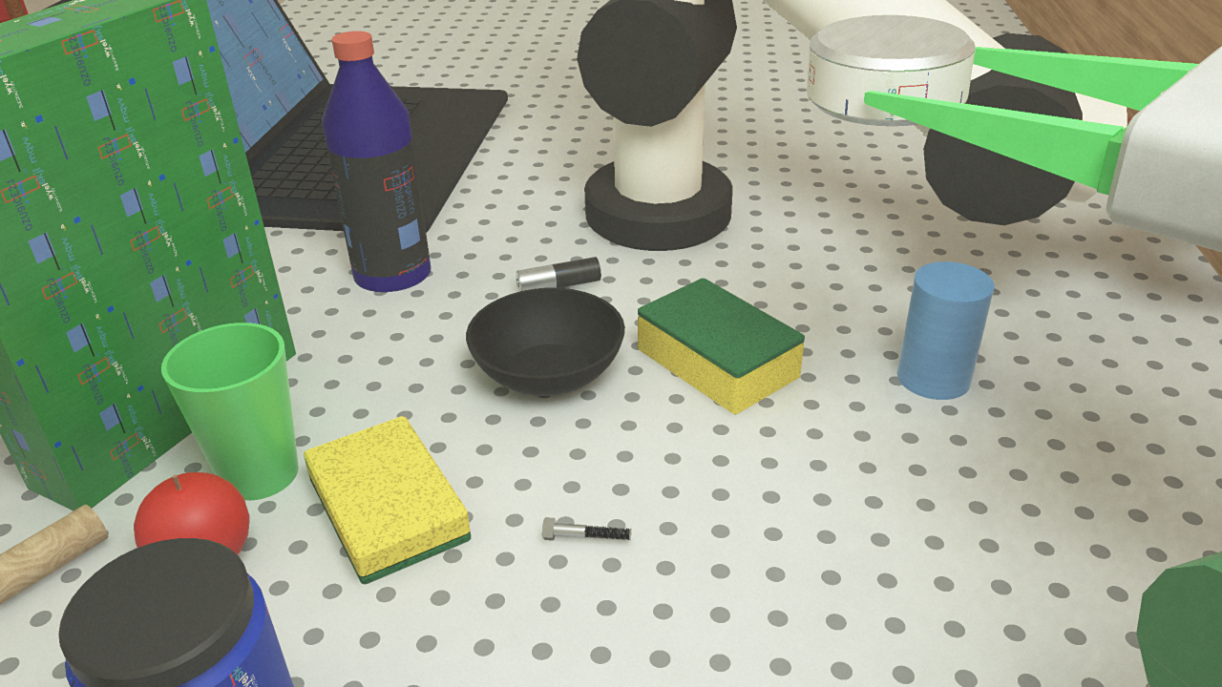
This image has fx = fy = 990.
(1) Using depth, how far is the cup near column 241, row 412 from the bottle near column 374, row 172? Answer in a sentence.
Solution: The actual distance between the cup near column 241, row 412 and the bottle near column 374, row 172 is close to 26.1 centimeters.
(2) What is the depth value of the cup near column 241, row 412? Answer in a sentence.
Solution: The picture puts the cup near column 241, row 412 at a depth of 59.2 centimeters.
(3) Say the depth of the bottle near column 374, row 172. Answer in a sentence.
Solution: By my estimate, the bottle near column 374, row 172 is 78.2 centimeters from the camera.
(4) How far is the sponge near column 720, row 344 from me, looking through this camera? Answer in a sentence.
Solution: The sponge near column 720, row 344 has a depth from the camera of 70.5 centimeters.
